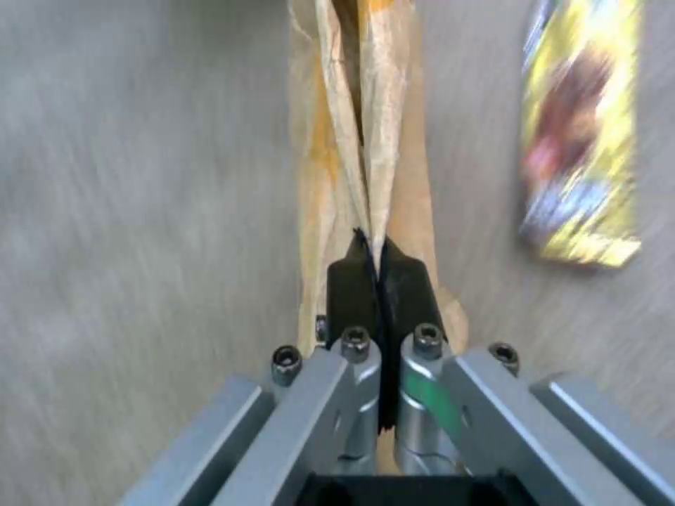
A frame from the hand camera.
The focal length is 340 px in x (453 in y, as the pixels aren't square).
depth of the point at column 413, row 294
No need to be exact. Answer in a sentence.
The camera depth at the point at column 413, row 294 is 11 centimeters.
What distance separates the point at column 532, row 275 from the camera? No need to be exact. Answer in a sentence.
In this image, the depth of the point at column 532, row 275 is roughly 25 centimeters.
Estimate the true distance between the point at column 413, row 294 and the point at column 222, row 83. No need to be exact. Answer in a sentence.
From the point at column 413, row 294 to the point at column 222, row 83 it is 24 centimeters.
What's the distance from my viewpoint to the point at column 7, row 296? No need to be exact. Answer in a sentence.
The range from the camera to the point at column 7, row 296 is 25 centimeters.
Estimate the camera's range to the point at column 536, row 222. No need to be exact. Answer in a sentence.
In camera coordinates, the point at column 536, row 222 has a depth of 25 centimeters.
